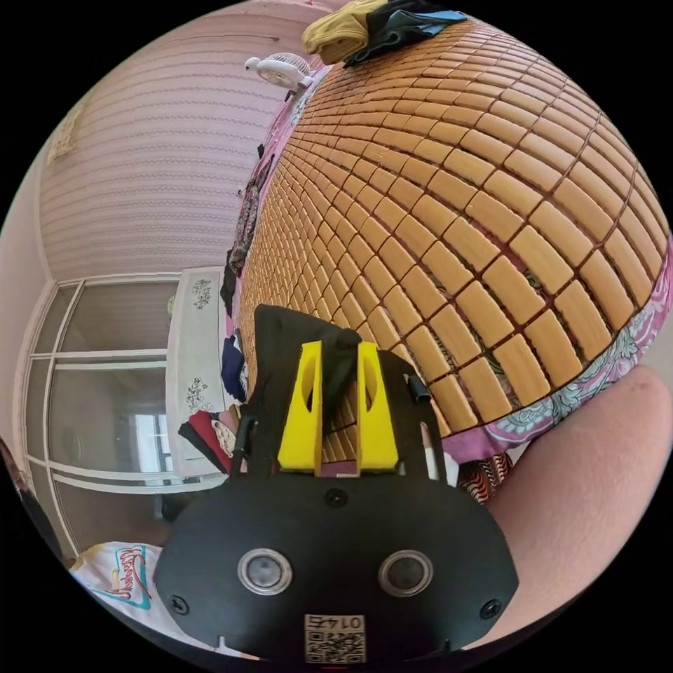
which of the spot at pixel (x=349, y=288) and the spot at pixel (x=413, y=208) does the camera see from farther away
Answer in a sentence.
Checking the spot at pixel (x=349, y=288) against the spot at pixel (x=413, y=208), the farther from the camera turns out to be the spot at pixel (x=349, y=288).
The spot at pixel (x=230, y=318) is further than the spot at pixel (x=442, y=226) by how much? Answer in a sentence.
The range offset of the spot at pixel (x=230, y=318) beyond the spot at pixel (x=442, y=226) is 125.0 cm.
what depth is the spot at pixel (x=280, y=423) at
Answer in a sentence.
The distance from the camera to the spot at pixel (x=280, y=423) is 6.9 cm.
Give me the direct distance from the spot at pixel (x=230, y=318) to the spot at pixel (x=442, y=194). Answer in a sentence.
The spot at pixel (x=230, y=318) and the spot at pixel (x=442, y=194) sit about 153.7 cm from each other.
